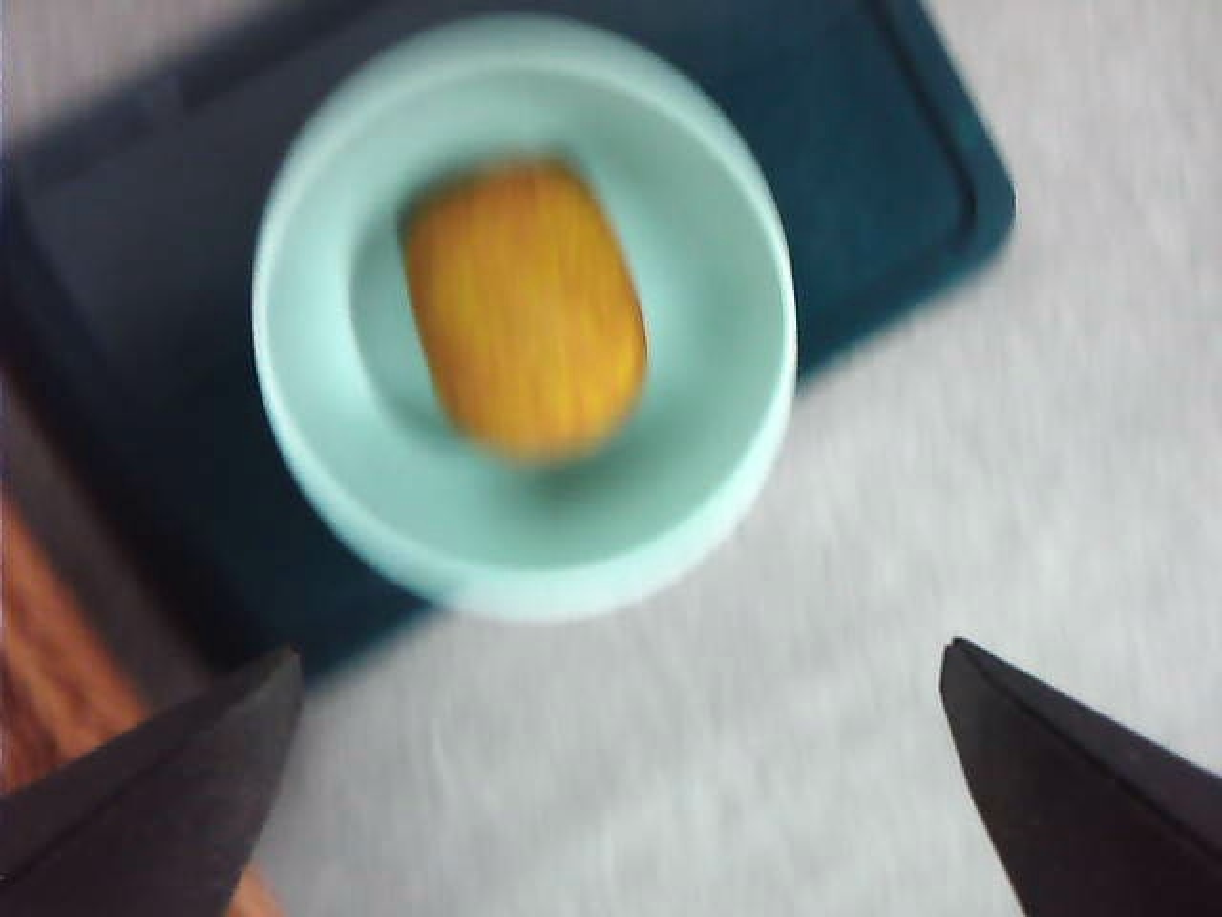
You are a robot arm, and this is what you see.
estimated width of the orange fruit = 5 centimeters.
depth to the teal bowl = 22 centimeters.
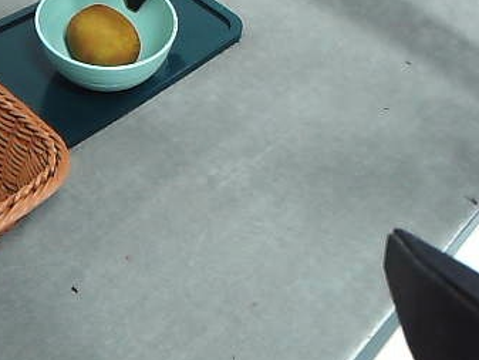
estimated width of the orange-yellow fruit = 6 centimeters.
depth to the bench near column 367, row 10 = 68 centimeters.
